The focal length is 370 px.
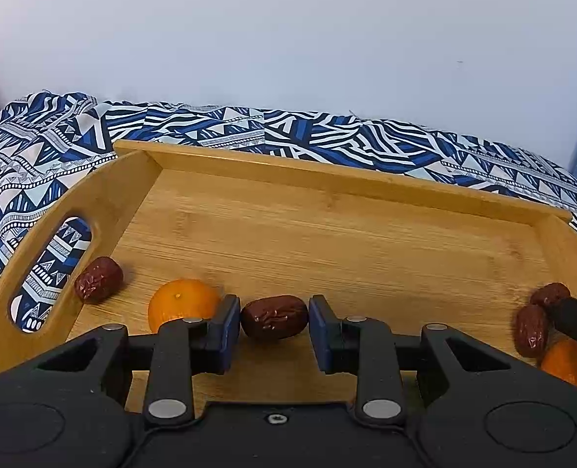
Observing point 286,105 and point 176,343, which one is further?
point 286,105

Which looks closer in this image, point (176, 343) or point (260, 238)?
point (176, 343)

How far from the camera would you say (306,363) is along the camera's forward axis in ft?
0.54

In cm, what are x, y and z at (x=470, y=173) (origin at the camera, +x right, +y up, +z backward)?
(18.0, 5.8, -32.6)

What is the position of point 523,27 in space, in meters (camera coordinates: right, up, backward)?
(0.289, 0.245, -0.322)

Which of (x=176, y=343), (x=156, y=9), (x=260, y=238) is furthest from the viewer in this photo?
(x=156, y=9)

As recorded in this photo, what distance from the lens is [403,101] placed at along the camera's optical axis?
409mm

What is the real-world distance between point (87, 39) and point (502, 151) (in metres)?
0.53

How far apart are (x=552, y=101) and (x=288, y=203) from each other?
1.399ft

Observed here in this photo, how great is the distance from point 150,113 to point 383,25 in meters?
0.28

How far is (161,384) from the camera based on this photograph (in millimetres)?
69

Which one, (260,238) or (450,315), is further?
(260,238)

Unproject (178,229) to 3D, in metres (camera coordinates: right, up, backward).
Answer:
(-0.068, 0.003, -0.219)

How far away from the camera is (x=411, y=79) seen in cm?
38.9

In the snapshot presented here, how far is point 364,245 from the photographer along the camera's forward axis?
0.729 ft

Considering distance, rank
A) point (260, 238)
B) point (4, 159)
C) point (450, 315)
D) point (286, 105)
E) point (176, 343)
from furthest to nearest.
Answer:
point (286, 105)
point (4, 159)
point (260, 238)
point (450, 315)
point (176, 343)

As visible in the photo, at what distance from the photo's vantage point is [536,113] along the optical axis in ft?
1.32

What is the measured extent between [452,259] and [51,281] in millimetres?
254

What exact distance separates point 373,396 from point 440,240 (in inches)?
7.35

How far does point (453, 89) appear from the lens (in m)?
0.39

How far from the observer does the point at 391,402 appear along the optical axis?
0.06 metres

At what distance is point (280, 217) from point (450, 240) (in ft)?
0.38

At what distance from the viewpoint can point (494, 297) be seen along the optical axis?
0.20 m
